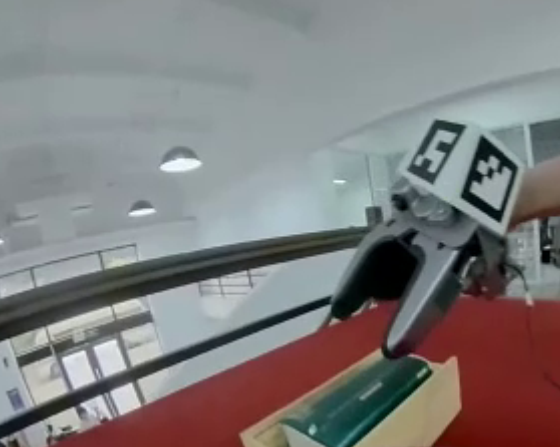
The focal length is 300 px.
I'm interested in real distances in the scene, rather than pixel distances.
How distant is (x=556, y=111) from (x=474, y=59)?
6.862 ft

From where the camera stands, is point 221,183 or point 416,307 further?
point 221,183

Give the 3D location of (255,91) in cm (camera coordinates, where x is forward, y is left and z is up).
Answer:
(498.9, 45.3, 205.6)

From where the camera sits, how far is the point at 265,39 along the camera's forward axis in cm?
407.7

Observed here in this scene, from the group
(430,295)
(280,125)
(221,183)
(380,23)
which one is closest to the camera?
(430,295)

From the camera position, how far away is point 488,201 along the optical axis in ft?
0.601

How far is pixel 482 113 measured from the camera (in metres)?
3.648

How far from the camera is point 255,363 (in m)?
0.689

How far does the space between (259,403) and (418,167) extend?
463 millimetres

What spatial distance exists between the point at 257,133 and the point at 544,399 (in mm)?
5138

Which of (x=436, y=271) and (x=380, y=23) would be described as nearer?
(x=436, y=271)

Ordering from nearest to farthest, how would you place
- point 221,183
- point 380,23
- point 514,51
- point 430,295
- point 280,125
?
point 430,295 → point 514,51 → point 380,23 → point 280,125 → point 221,183

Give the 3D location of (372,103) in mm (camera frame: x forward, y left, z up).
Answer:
(3348, -945, 1397)

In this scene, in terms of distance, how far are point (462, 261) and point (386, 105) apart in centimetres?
343.4

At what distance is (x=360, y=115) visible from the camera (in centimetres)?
350.0

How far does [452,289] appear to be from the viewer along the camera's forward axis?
0.193 metres

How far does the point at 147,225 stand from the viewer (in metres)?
6.715

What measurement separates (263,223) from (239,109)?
1938 mm

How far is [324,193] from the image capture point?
4.301 meters

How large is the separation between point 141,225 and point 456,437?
7.127m

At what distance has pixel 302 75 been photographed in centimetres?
418.4

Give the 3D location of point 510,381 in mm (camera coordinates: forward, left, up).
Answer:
(304, -319, -225)

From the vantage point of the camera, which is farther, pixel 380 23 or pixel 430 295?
pixel 380 23
